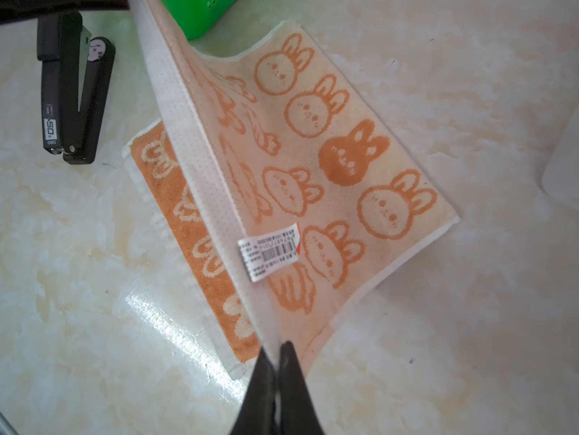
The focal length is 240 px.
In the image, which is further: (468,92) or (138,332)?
(468,92)

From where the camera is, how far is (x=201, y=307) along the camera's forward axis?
0.226 m

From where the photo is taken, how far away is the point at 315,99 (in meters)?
0.255

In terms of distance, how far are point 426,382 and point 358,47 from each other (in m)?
0.310

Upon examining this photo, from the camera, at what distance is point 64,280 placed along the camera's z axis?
23.7 centimetres

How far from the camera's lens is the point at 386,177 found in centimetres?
23.5

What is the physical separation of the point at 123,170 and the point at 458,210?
0.341 meters

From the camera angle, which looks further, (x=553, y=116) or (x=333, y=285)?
(x=553, y=116)

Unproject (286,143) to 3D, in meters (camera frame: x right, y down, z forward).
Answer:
(-0.004, -0.070, 0.245)

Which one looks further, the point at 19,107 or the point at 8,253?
the point at 19,107

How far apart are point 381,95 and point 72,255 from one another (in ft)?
1.178

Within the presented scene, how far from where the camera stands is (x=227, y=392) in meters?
0.211

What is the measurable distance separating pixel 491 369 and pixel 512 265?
83 mm

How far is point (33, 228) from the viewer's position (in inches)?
9.81

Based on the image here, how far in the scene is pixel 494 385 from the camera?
0.670 ft

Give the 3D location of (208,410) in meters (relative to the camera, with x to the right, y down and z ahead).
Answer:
(-0.072, 0.159, 0.209)

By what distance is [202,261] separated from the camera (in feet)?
0.766
